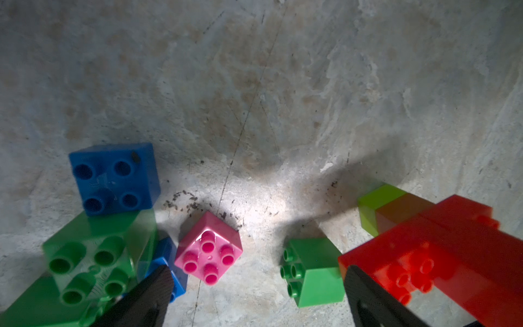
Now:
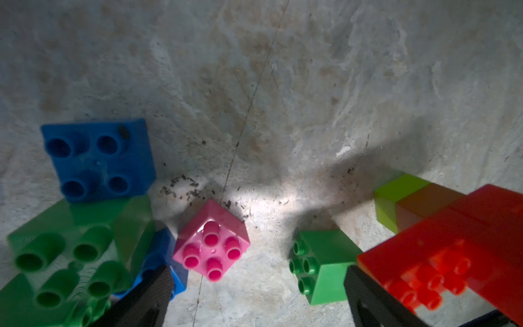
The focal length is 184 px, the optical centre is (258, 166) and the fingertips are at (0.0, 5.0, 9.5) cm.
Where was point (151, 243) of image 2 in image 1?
[155, 250]
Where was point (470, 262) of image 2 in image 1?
[433, 262]
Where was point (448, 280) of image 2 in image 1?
[415, 278]
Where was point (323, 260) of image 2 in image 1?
[308, 266]
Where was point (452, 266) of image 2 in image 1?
[418, 265]
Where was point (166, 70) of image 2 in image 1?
[170, 103]
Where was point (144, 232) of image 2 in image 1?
[149, 240]
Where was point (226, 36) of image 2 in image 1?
[221, 74]
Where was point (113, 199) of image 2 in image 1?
[125, 213]
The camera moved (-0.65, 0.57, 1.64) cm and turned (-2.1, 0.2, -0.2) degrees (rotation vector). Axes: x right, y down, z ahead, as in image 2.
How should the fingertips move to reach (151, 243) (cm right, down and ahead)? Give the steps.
Same point in image 1: (155, 250)
Lens distortion: small
Corrected for the turn = (155, 250) rotated by (2.1, -0.2, 0.2) degrees = (156, 242)
Parallax in x = 156 - 151 = 5 px, too small to triangulate
Depth by eye ~ 10.6 cm
Right of the camera ~ -6.2 cm
Down from the camera ~ 4.1 cm
From the fingertips = (right, down, depth) - fingertips = (-6.2, 4.1, 10.6) - (0.0, 5.0, 9.5) = (-6.2, -0.9, 1.1) cm
Is that point where the fingertips would close? no
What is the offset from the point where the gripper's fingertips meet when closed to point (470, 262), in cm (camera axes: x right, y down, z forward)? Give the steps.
Same point in image 1: (433, 262)
Lens distortion: small
Corrected for the turn = (433, 262) rotated by (2.1, -0.2, 0.2) degrees = (428, 254)
Parallax in x = 428 - 470 = -42 px
Pixels from centre = 428 - 258 = 170 px
Depth = (focal length * move right - pixels from centre * move ahead) / parallax = (184 * (-0.65) - 170 * 1.64) / (-42) = (-119.6 - 278.8) / (-42) = -398.4 / (-42) = 9.5 cm
Right of the camera ~ 11.0 cm
Down from the camera ~ 4.6 cm
From the fingertips = (right, down, depth) - fingertips = (11.0, 4.6, 9.5) - (0.0, 5.0, 9.5) = (11.0, -0.4, 0.0) cm
Is that point where the fingertips would close? no
